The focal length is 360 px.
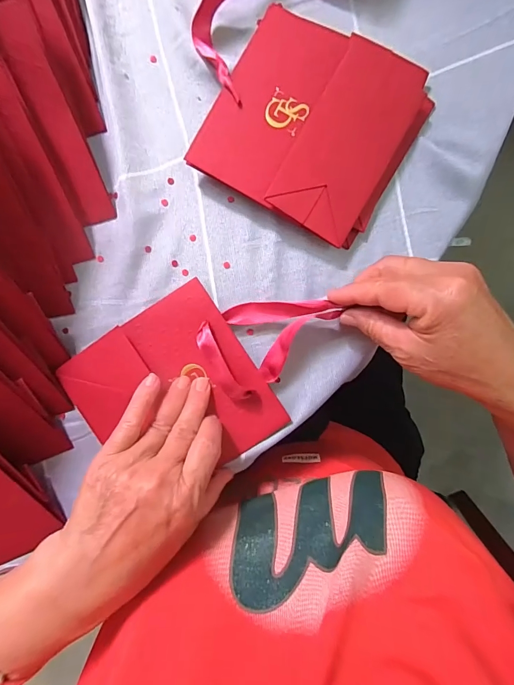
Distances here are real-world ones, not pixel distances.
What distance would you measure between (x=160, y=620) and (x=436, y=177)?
14.66 inches

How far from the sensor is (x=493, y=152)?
0.288 metres

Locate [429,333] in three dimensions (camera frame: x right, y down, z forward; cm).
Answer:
(10.3, -0.5, 21.3)

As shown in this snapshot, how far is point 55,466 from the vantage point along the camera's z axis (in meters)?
0.295

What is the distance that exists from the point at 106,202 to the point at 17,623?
287mm

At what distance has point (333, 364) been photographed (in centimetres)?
28.7

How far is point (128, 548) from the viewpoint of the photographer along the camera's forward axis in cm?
20.6

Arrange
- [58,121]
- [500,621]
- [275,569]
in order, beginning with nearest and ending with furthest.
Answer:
[500,621]
[275,569]
[58,121]

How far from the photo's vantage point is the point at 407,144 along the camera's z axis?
28.6 centimetres

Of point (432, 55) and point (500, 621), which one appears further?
point (432, 55)

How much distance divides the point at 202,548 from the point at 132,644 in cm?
6.3

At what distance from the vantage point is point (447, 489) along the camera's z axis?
1194 millimetres

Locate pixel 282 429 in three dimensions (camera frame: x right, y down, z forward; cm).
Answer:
(2.1, 7.1, 28.9)

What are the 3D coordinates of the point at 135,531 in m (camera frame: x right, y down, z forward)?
(-0.071, 0.110, 0.207)

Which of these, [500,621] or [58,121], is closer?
[500,621]

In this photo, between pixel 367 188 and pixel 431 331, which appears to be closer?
pixel 431 331

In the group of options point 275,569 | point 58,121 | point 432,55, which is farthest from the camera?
point 432,55

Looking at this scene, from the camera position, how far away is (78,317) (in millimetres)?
294

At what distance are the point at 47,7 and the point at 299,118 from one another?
19.9cm

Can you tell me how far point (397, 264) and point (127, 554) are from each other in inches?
9.61

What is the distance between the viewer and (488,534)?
1.007m

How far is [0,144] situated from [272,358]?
0.233 m

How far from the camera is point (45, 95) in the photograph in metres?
0.252
